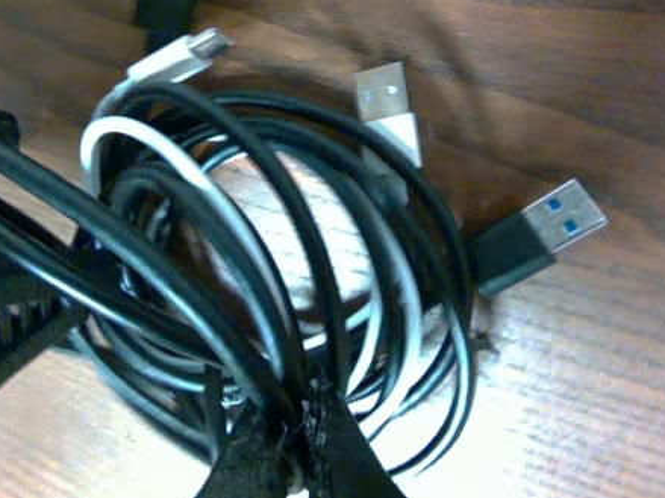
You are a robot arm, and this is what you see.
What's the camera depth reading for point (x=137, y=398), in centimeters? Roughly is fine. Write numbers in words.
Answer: Fifteen centimetres
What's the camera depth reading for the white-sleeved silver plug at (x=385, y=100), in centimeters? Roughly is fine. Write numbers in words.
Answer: Twelve centimetres
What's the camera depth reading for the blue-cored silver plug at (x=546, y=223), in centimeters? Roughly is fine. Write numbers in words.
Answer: Eleven centimetres
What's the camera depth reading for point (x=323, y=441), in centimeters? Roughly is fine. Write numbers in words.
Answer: Seven centimetres
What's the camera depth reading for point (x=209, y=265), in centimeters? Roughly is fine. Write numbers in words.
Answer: Fifteen centimetres
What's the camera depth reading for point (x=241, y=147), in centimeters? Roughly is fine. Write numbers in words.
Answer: Eleven centimetres
